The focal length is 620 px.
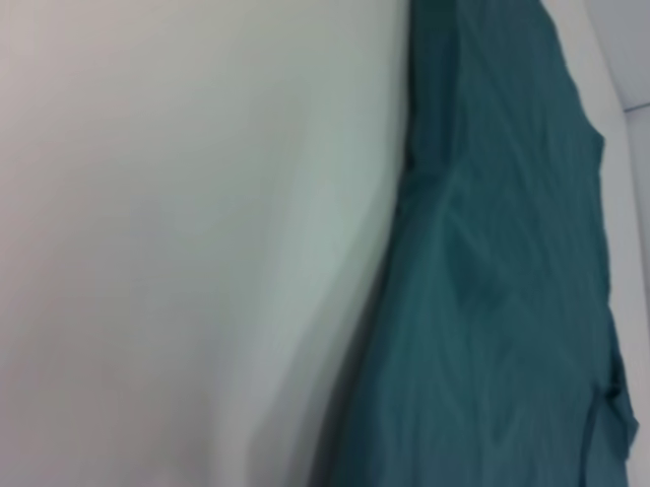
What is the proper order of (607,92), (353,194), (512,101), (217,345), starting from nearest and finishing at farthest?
(217,345), (353,194), (512,101), (607,92)

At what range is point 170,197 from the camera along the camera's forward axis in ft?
0.64

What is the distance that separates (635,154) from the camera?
1127mm

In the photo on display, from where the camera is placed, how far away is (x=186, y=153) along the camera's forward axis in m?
0.20

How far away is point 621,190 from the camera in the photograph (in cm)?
98.0

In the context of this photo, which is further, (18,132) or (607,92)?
(607,92)

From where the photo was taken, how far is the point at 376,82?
334 millimetres

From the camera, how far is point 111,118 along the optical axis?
182 mm

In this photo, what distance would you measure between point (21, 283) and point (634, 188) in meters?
1.14

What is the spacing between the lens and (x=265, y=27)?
10.14 inches

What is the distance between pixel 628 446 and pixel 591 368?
3.29 inches

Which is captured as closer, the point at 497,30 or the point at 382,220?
the point at 382,220

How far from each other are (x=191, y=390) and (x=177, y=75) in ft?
0.34

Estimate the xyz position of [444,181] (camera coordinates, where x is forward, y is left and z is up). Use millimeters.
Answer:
(322, -65, 35)

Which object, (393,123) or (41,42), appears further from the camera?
(393,123)

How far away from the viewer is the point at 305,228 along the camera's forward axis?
253 mm

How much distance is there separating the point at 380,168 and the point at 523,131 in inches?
10.71

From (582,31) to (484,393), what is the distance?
0.77 m

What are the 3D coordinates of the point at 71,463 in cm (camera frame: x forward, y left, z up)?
(15.2, 6.0, -5.2)

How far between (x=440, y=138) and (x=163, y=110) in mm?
177

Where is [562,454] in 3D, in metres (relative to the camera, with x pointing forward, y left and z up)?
(0.457, -0.178, -0.151)

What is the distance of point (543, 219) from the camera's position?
53.8 centimetres

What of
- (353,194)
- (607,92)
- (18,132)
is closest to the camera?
(18,132)
